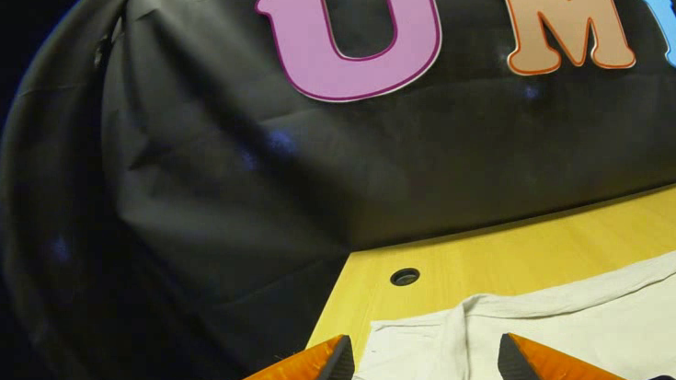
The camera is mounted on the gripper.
### Could you tell me how far apart pixel <477, 173> and the cuffs at pixel <411, 378> really are in centimetres?
roughly 39.0 cm

### Find the distance between pixel <566, 215> and the camera. Report lengths in centimetres.
roughly 45.5 cm

### From the camera, how far is the trousers at pixel <620, 318> in centimetres?
roughly 17.5 cm

